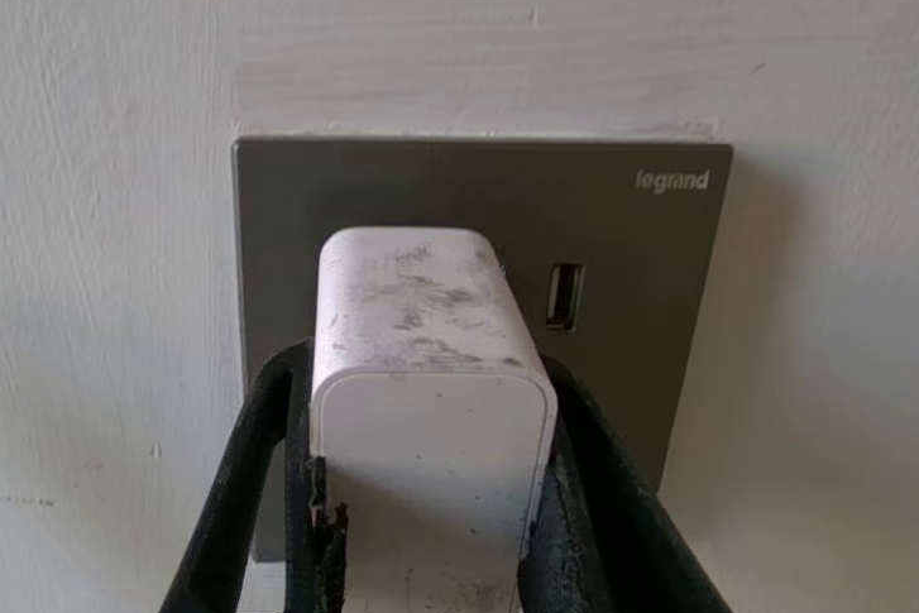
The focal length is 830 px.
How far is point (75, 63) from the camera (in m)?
0.149
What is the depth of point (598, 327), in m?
0.162
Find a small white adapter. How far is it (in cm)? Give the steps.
Position in the image: (431, 449)
Edges: (325, 461), (547, 461)
Span in the image = 547 − 325 = 222 px
Physical span ≈ 2.8 cm
Depth = focal length × physical span / span in the image = 830 × 2.8 / 222 = 10.5 cm
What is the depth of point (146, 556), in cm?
19.2
